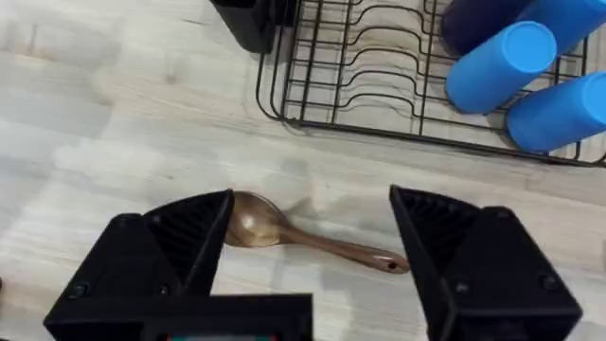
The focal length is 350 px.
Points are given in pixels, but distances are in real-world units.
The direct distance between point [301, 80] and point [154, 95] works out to 7.7 in.
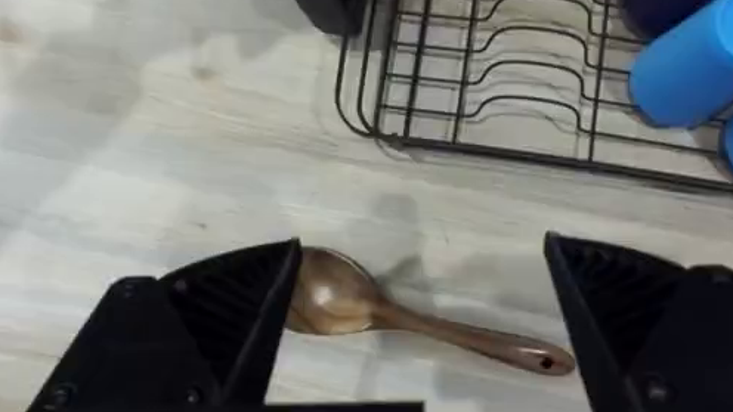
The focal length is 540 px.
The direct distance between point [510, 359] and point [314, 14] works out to 11.6 in.
